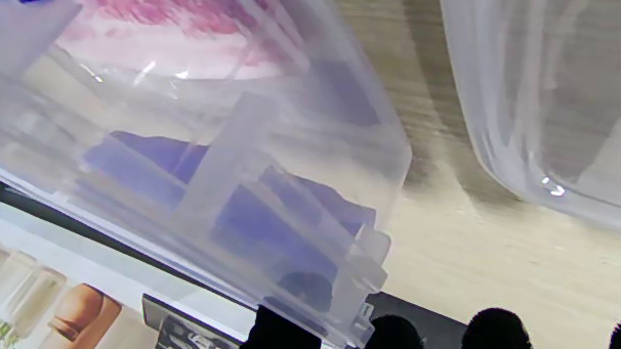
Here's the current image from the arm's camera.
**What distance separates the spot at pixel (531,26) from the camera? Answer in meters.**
Around 0.106 m.

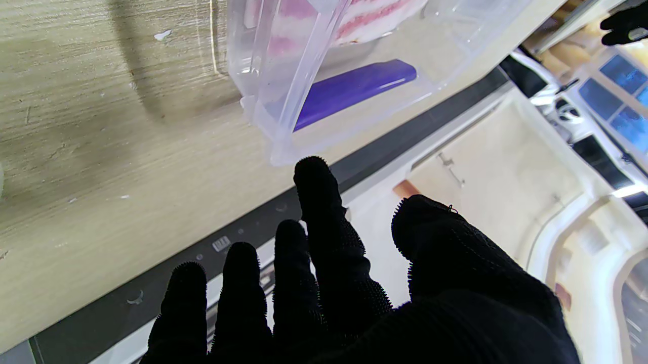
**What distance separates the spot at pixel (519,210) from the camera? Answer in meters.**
Around 0.704 m.

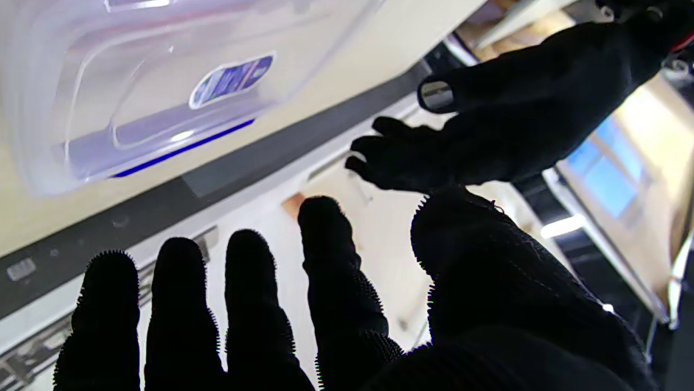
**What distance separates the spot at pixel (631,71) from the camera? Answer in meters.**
Around 0.228 m.

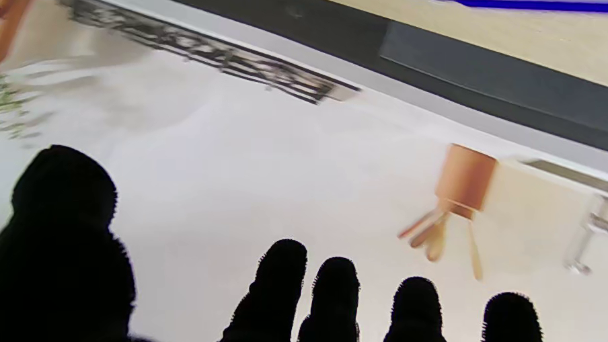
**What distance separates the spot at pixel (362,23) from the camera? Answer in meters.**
Around 0.493 m.

